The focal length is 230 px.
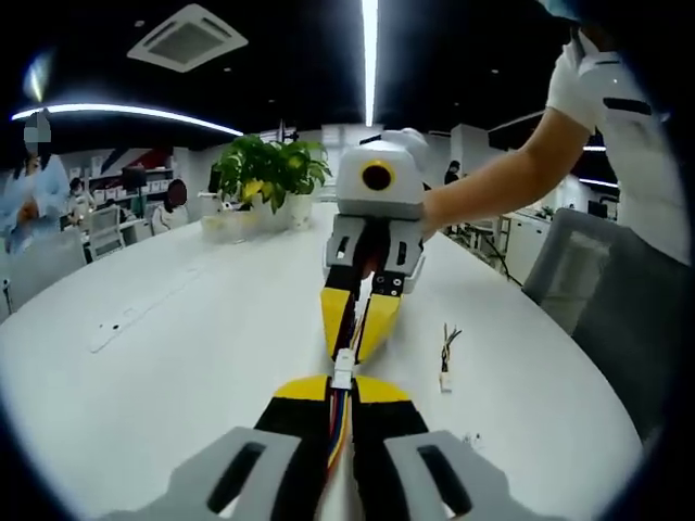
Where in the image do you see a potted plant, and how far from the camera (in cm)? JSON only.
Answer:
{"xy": [266, 174], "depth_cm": 57.3}

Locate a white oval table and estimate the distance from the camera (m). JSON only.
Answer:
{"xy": [163, 358], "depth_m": 0.158}

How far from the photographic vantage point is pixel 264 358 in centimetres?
18.3

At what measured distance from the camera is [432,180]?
5.225 m

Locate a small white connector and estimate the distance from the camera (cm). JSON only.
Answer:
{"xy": [343, 371], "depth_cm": 12.3}

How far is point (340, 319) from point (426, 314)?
0.147 meters

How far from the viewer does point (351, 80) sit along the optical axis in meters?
2.854

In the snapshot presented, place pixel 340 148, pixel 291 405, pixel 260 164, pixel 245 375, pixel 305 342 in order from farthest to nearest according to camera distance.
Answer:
pixel 340 148, pixel 260 164, pixel 305 342, pixel 245 375, pixel 291 405

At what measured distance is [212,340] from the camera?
19.7 cm

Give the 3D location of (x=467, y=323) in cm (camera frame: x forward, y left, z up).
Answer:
(23.3, -14.1, -6.3)

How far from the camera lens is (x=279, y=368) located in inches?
6.80

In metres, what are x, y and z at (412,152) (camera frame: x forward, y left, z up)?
(0.178, -0.059, 0.104)

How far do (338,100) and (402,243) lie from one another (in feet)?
16.025

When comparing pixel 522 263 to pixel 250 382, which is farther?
pixel 522 263

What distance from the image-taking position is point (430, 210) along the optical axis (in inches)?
10.34

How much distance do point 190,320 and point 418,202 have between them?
279 millimetres

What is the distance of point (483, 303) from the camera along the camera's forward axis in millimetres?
278

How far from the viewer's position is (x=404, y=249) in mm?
187

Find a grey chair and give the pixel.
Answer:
(608, 304)

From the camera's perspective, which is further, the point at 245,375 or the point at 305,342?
the point at 305,342

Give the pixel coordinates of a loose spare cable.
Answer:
(445, 353)

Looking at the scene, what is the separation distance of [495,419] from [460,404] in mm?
32
